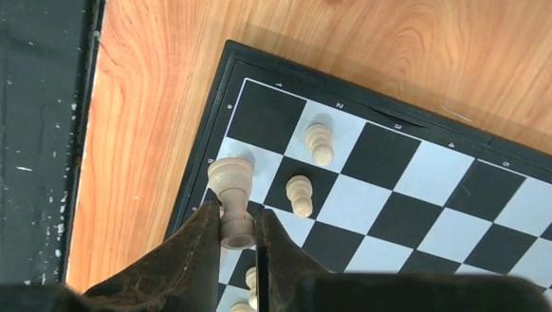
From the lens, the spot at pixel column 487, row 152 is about 0.24 meters away.
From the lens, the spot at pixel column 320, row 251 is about 0.27 meters away.
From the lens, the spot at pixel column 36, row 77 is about 0.23 meters away.
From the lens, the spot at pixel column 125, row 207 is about 0.27 meters away.
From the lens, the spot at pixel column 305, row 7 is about 0.22 meters away.
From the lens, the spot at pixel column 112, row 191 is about 0.27 meters away.
